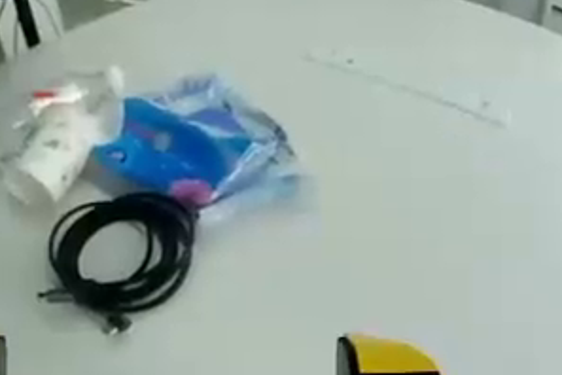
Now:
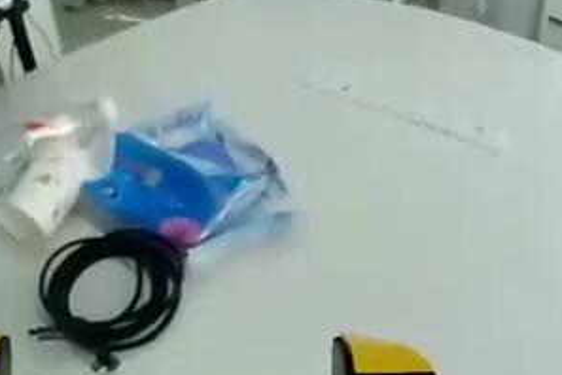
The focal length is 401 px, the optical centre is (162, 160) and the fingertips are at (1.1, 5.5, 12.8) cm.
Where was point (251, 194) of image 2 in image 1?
[260, 157]
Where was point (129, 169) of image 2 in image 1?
[139, 134]
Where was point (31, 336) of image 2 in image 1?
[40, 298]
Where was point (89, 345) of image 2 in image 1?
[100, 307]
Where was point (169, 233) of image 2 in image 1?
[179, 195]
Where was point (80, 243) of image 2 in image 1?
[89, 207]
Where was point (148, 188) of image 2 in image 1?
[159, 152]
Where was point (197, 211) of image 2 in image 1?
[208, 173]
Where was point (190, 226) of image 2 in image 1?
[200, 187]
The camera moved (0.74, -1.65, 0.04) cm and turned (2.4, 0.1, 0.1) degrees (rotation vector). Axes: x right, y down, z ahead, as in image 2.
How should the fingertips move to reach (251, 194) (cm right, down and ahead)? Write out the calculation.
Same point in image 1: (260, 157)
Lens distortion: small
Corrected for the turn = (260, 157) rotated by (-2.4, -0.1, -0.1) degrees = (259, 174)
Parallax in y = 174 - 194 = -20 px
Pixels from centre = 174 - 160 = 14 px
Depth = (focal length * move down - pixels from centre * move ahead) / parallax = (401 * (-1.65) - 14 * 0.04) / (-20) = (-661.65 - 0.56) / (-20) = -662.21 / (-20) = 33.1 cm
Right of the camera ~ 7.5 cm
Down from the camera ~ 2.9 cm
From the fingertips = (right, down, depth) - fingertips = (7.5, 2.9, 33.1) - (1.1, 5.5, 12.8) = (6.4, -2.6, 20.3) cm
If I closed now, would that point be between the fingertips? no
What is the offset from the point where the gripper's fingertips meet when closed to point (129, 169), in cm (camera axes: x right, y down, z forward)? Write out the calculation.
Same point in image 1: (139, 134)
Lens distortion: small
Corrected for the turn = (139, 134) rotated by (-2.4, -0.1, -0.1) degrees = (138, 151)
Parallax in y = 151 - 169 = -18 px
Pixels from centre = 151 - 160 = -9 px
Depth = (focal length * move down - pixels from centre * move ahead) / parallax = (401 * (-1.65) - (-9) * 0.04) / (-18) = (-661.65 - (-0.36)) / (-18) = -661.29 / (-18) = 36.7 cm
Right of the camera = (x - centre x) * depth / focal length = (129 - 162) * 36.7 / 401 = -3.0 cm
Down from the camera = (y - centre y) * depth / focal length = (169 - 160) * 36.7 / 401 = 0.8 cm
From the fingertips = (right, down, depth) - fingertips = (-3.0, 0.8, 36.7) - (1.1, 5.5, 12.8) = (-4.1, -4.7, 23.9) cm
If I closed now, would that point be between the fingertips? no
